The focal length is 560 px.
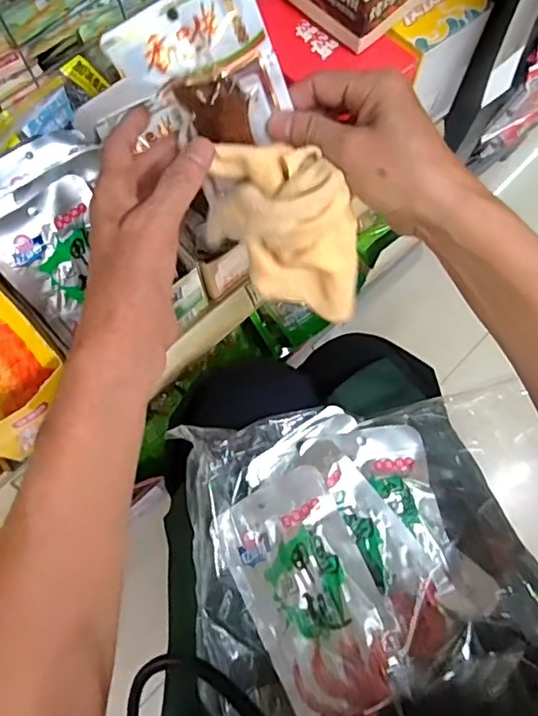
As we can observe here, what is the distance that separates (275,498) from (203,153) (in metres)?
0.245

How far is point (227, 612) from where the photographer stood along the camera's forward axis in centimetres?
41.7

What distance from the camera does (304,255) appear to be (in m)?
0.359

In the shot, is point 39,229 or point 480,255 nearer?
point 480,255

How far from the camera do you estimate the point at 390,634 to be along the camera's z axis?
1.263 ft

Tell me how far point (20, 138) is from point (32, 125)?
1.6 cm

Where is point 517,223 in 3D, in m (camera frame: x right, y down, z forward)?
(0.144, -0.079, 0.318)

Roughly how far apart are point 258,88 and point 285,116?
26mm

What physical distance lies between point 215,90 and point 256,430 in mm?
248

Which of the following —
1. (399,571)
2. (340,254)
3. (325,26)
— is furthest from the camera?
(325,26)

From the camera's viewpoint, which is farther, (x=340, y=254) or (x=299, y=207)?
(x=340, y=254)

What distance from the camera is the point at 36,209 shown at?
17.04 inches

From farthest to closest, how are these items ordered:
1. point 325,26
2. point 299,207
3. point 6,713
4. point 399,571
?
point 325,26 > point 399,571 > point 299,207 > point 6,713

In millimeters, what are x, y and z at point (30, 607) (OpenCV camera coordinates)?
(-112, 114, 287)

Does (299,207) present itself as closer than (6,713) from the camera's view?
No

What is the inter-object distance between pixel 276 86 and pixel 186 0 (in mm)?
74

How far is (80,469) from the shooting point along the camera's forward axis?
0.303 meters

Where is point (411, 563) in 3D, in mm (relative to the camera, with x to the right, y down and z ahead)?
(95, 134, 403)

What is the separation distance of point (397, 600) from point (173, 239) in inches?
10.75

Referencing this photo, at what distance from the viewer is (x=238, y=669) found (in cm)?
40.4

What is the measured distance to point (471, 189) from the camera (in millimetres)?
317

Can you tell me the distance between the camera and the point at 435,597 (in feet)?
1.300

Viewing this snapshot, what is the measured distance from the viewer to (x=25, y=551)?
0.957 ft
